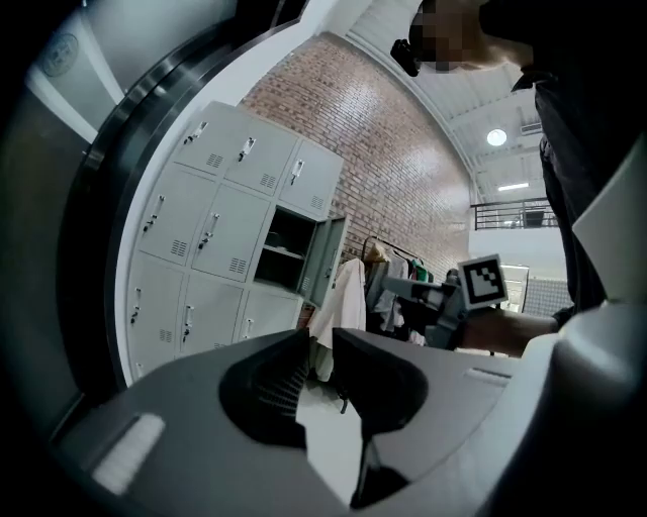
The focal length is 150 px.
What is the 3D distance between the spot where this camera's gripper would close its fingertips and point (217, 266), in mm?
711

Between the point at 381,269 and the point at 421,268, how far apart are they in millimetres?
489

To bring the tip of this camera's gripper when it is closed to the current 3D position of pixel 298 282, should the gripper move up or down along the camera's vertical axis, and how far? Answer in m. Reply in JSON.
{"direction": "down", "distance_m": 0.086}

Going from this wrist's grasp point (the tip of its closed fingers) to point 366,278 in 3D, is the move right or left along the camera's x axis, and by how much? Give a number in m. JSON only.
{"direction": "right", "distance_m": 0.412}

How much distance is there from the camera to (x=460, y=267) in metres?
0.16

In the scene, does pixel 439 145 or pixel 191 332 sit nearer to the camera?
pixel 191 332

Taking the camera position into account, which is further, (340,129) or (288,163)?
(340,129)

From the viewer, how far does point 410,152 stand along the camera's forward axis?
184.1 centimetres

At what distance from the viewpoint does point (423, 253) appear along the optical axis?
2.03 meters

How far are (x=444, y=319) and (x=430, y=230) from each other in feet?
8.24

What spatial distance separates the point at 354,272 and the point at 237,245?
0.83m

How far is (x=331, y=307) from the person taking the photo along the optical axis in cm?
109.3

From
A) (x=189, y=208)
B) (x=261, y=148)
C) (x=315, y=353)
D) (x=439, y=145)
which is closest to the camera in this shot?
(x=189, y=208)

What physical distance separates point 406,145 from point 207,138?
8.034ft

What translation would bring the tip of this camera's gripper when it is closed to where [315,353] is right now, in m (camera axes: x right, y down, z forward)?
(-0.071, 0.753, 1.039)

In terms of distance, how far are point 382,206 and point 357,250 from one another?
0.62m

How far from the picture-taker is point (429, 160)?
2091 millimetres

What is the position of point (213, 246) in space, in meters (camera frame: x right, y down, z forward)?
(-0.499, -0.048, 0.609)

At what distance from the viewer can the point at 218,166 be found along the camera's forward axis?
0.58 m

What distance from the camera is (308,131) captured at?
1.17m

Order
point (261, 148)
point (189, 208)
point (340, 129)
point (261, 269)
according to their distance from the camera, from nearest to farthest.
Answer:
1. point (189, 208)
2. point (261, 148)
3. point (261, 269)
4. point (340, 129)

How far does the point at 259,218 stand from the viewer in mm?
697

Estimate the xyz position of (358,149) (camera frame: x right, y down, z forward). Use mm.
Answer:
(373, -1153, 1418)

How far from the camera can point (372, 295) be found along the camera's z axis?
1295mm

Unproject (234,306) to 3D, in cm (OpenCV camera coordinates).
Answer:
(-43.3, 23.8, 66.1)

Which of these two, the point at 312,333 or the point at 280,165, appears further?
the point at 312,333

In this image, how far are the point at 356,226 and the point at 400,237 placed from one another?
0.71 metres
